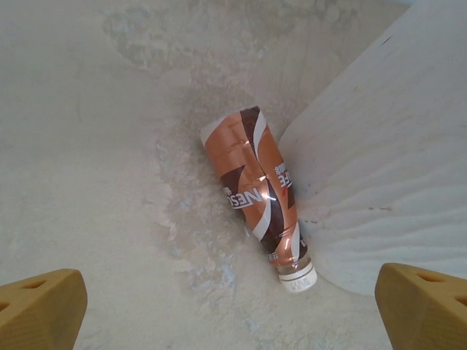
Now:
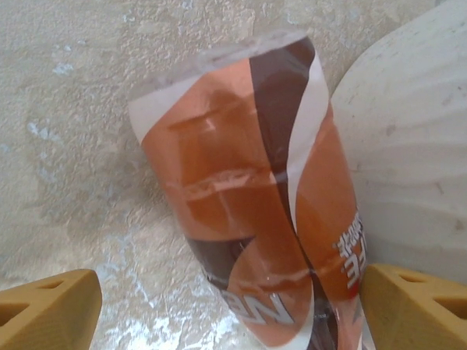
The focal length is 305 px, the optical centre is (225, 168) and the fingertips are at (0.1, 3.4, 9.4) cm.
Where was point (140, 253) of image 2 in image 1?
[198, 199]
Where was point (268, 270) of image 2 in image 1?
[251, 178]
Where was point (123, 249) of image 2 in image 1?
[191, 196]
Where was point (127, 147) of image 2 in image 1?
[192, 155]
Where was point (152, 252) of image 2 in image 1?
[203, 199]
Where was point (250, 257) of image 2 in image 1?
[244, 174]
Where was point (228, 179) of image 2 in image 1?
[234, 145]
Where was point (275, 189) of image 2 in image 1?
[250, 147]
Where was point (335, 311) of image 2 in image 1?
[278, 197]
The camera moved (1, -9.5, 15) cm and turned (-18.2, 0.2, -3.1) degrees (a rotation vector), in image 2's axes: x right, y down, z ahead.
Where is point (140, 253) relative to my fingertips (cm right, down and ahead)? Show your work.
Match in image 1: (198, 199)
Lens distortion: small
Without the rotation = (198, 199) rotated by (18.2, -0.2, 3.1) degrees = (197, 99)
Shift in y = 99 − 253 = -154 px
Pixels from centre = 99 − 168 = -69 px
Depth = (focal length × move down − pixels from centre × move ahead) / shift = (305 × (-9.5) − (-69) × 15) / (-154) = (-2897.5 − (-1035)) / (-154) = -1862.5 / (-154) = 12.1 cm
Right of the camera = (x − centre x) × depth / focal length = (140 − 225) × 12.1 / 305 = -3.4 cm
Down from the camera = (y − centre y) × depth / focal length = (253 − 168) × 12.1 / 305 = 3.4 cm
From the fingertips = (right, down, depth) − fingertips = (-3.4, 3.4, 12.1) − (0.1, 3.4, 9.4) = (-3.5, 0.0, 2.7) cm
Between the fingers? no
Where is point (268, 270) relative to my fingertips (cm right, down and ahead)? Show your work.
Match in image 1: (251, 178)
Lens distortion: small
Without the rotation = (251, 178) rotated by (18.2, -0.2, 3.1) degrees = (253, 80)
Shift in y = 80 − 270 = -190 px
Pixels from centre = 80 − 168 = -88 px
Depth = (focal length × move down − pixels from centre × move ahead) / shift = (305 × (-9.5) − (-88) × 15) / (-190) = (-2897.5 − (-1320)) / (-190) = -1577.5 / (-190) = 8.3 cm
Right of the camera = (x − centre x) × depth / focal length = (268 − 225) × 8.3 / 305 = 1.2 cm
Down from the camera = (y − centre y) × depth / focal length = (270 − 168) × 8.3 / 305 = 2.8 cm
From the fingertips = (right, down, depth) − fingertips = (1.2, 2.8, 8.3) − (0.1, 3.4, 9.4) = (1.1, -0.6, -1.1) cm
Between the fingers? maybe
